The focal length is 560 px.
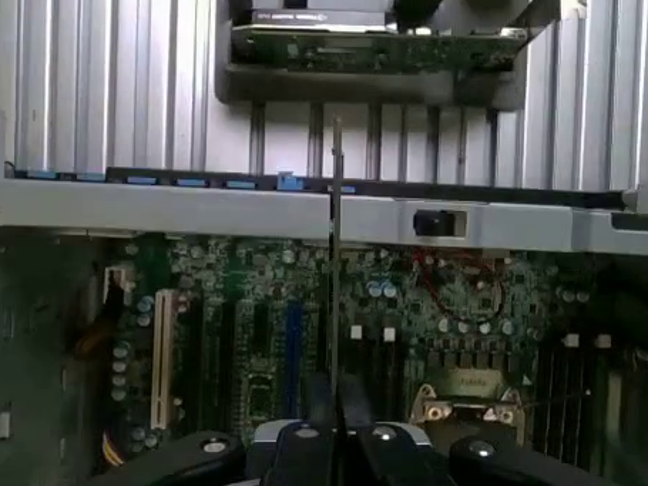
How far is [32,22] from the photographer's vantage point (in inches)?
14.00

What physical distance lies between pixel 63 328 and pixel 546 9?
0.295m

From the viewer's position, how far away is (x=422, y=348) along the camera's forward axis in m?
0.370

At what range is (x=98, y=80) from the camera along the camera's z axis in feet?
1.186

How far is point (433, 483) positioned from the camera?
0.091 meters

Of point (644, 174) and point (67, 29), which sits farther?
point (644, 174)

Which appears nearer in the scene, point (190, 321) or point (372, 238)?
point (372, 238)

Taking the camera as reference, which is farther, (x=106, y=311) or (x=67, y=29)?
(x=67, y=29)

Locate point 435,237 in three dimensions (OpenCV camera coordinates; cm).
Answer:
(4.1, -0.2, 21.4)

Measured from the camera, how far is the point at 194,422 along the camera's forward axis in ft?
1.179

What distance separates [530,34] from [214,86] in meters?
0.195

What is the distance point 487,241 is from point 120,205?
13.7 cm

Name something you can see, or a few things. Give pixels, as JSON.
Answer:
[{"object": "ram", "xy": [336, 238]}]

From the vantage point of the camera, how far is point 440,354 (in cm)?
37.0

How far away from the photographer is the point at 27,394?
0.256 metres

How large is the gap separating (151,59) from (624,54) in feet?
1.058

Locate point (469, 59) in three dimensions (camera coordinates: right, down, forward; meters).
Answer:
(0.083, -0.106, 0.326)

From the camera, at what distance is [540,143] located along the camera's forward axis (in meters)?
0.390
